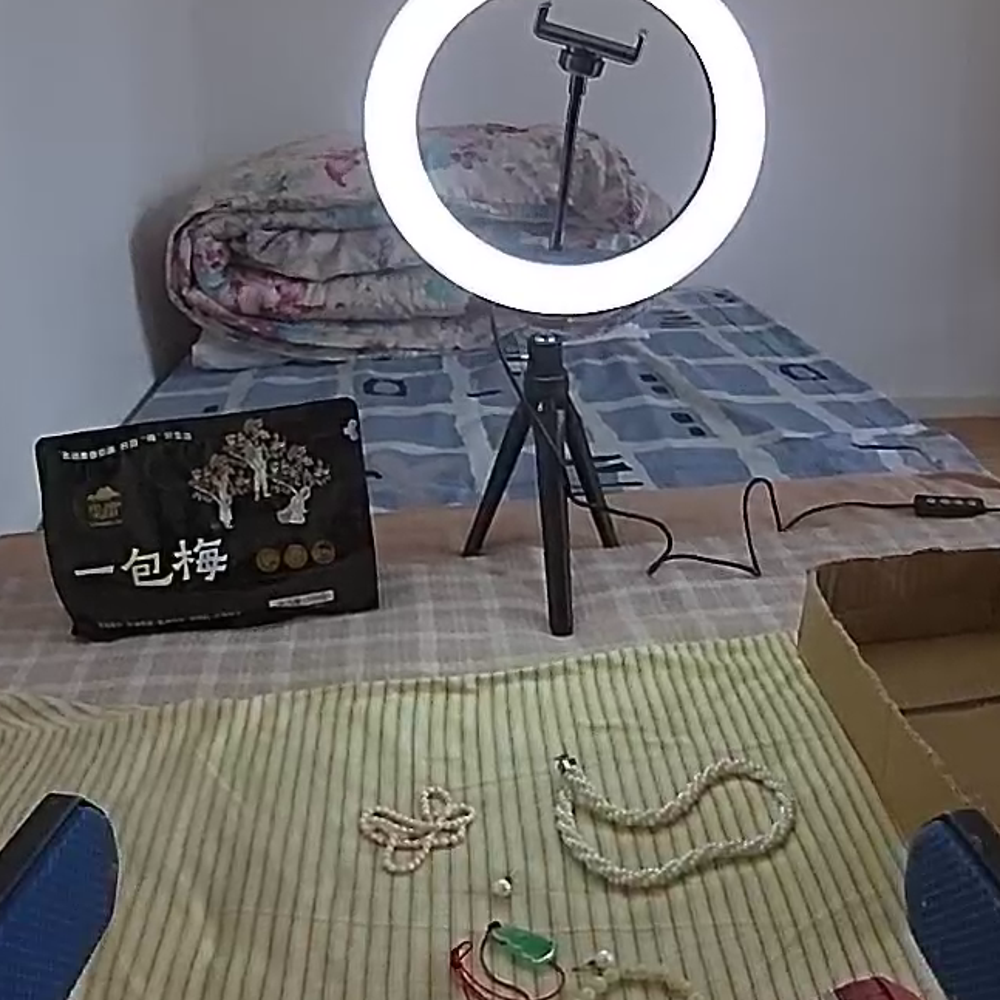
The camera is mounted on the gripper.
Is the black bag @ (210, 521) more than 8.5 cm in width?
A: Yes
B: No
A: Yes
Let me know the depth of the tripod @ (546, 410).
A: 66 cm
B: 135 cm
A: 66 cm
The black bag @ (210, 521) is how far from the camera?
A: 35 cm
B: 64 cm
B: 64 cm
